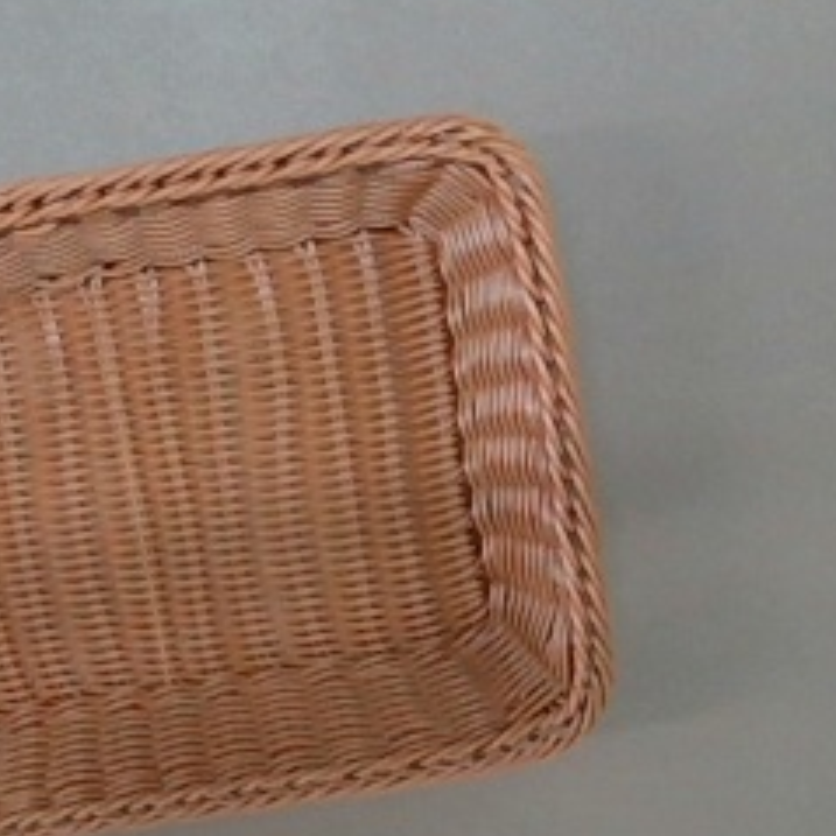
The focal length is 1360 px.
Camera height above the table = 55 cm
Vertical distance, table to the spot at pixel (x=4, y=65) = 0 cm
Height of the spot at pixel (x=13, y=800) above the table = 4 cm
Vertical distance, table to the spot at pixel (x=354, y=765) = 6 cm
